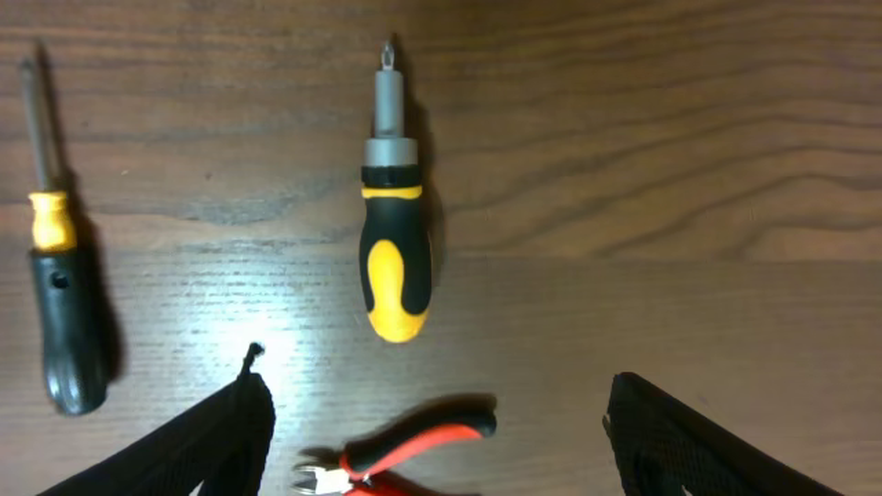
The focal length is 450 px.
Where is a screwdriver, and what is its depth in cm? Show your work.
Location: (393, 248)
Opposite edges: (363, 192), (421, 192)
Span in the image = 421 − 363 = 58 px
Actual span ≈ 2.3 cm
Depth = focal length × actual span ÷ span in the image = 450 × 2.3 ÷ 58 = 17.8 cm
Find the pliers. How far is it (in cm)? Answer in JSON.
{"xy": [438, 427], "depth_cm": 22.6}
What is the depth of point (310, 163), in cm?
19.1
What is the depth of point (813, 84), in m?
0.203
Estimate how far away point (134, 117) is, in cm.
17.8
